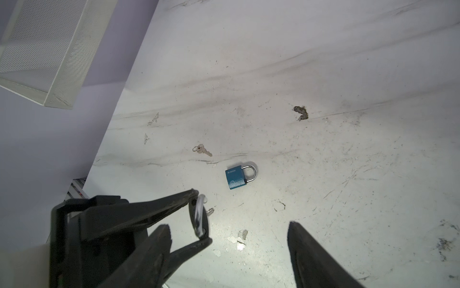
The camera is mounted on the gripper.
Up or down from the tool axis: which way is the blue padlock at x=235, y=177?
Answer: Down.
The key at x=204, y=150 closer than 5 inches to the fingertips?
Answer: Nope.
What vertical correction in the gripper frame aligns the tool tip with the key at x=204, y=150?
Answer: Down by 4.0 inches.
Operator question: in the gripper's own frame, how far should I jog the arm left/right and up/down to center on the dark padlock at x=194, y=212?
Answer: Left by 1.0 inches; down by 0.9 inches.
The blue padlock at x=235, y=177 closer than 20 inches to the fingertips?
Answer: Yep.
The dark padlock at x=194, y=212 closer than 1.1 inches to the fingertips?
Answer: Nope.
